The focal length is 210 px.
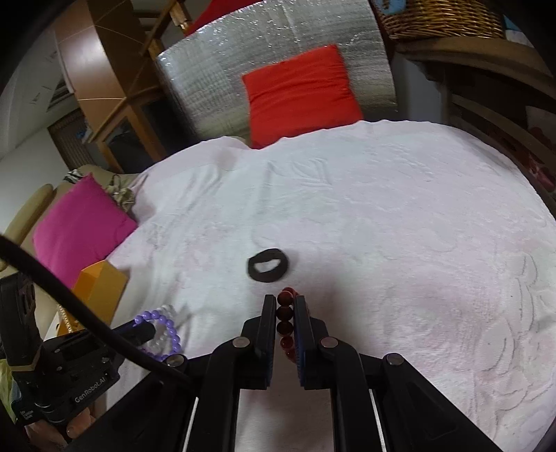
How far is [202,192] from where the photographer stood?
19.14 inches

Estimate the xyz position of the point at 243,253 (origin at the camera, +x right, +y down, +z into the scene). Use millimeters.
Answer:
(-48, 11, 266)

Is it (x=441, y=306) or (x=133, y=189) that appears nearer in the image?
(x=441, y=306)

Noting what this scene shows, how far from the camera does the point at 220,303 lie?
8.95 inches

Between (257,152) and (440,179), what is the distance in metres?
0.477

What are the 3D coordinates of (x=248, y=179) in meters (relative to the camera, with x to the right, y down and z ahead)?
(-0.069, -0.137, 0.434)

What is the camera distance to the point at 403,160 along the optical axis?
0.972 ft

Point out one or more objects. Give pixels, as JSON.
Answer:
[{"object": "dark red bead bracelet", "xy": [284, 313]}]

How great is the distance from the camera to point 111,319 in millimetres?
279

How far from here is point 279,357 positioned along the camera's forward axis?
6.46 inches

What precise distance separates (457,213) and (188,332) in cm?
35.2

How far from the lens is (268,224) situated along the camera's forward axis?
287 millimetres

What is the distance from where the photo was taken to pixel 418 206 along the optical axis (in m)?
0.223

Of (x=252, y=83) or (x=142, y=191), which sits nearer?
(x=142, y=191)

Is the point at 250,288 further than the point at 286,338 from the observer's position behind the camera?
Yes

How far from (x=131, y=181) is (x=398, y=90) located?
1.233 m

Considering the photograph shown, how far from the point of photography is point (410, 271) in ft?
0.581

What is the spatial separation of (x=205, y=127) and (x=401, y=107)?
93.9 centimetres
